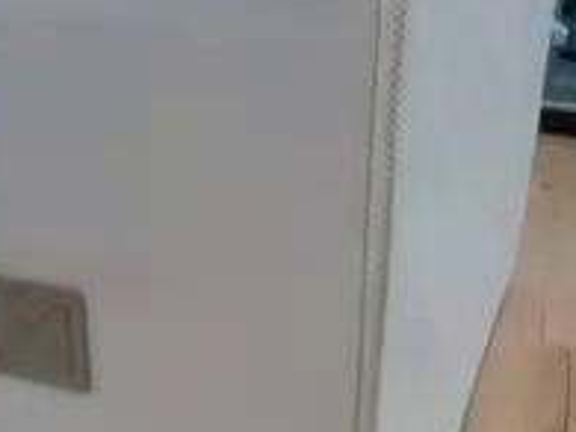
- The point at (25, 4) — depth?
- Approx. 198 mm.
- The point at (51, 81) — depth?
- Approx. 201 mm.
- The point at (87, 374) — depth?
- Approx. 224 mm.
